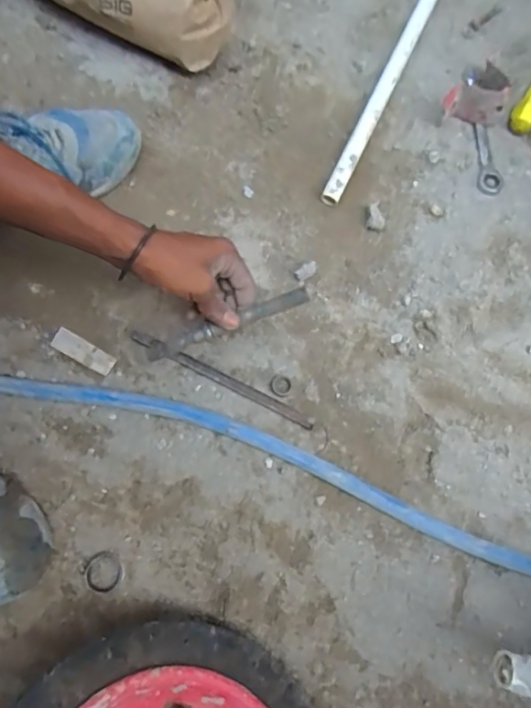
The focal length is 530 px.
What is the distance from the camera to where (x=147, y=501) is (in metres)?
0.534

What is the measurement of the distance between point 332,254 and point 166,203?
202 mm

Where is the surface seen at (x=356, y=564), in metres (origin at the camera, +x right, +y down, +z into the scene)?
(0.090, 0.207, 0.517)

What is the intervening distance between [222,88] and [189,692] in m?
0.642

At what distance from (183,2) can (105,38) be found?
149 millimetres

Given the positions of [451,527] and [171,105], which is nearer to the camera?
[451,527]

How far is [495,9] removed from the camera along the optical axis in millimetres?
644

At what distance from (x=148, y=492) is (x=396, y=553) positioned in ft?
0.839

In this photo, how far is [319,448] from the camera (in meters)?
0.546

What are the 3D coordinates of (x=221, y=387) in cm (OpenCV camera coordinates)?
(-4.7, 3.5, 55.5)

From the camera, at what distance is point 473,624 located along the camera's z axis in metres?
0.499

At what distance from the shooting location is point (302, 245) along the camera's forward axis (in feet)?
1.948

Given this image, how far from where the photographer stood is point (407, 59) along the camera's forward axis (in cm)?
63.0

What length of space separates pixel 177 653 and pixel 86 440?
8.80 inches

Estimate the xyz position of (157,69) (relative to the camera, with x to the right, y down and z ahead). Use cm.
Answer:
(-13.1, -34.7, 64.1)

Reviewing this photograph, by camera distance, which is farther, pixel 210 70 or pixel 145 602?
pixel 210 70

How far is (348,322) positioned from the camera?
1.881ft

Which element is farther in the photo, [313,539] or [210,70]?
[210,70]

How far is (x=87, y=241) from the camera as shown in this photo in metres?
0.428

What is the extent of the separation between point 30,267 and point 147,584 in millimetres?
365

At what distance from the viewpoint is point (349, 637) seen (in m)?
0.501
